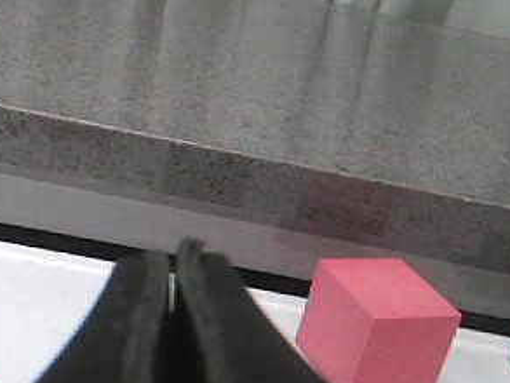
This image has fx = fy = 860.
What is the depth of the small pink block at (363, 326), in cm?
47.7
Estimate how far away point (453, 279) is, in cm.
56.9
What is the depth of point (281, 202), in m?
0.552
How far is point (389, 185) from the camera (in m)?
0.547
